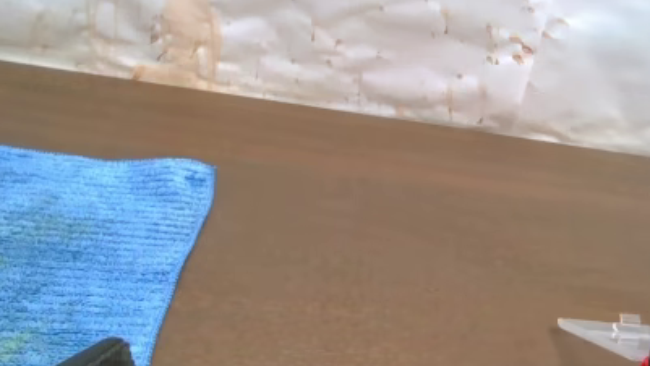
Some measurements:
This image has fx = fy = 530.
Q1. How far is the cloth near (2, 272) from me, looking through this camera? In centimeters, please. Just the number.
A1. 33.0

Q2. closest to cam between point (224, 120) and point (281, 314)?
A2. point (281, 314)

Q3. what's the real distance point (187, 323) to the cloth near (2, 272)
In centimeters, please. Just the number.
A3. 11.4

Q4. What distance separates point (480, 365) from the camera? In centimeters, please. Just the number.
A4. 31.7

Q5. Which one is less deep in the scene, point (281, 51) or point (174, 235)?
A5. point (174, 235)

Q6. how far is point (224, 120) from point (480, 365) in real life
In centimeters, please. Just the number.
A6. 35.1

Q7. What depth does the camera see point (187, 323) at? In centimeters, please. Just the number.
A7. 31.7

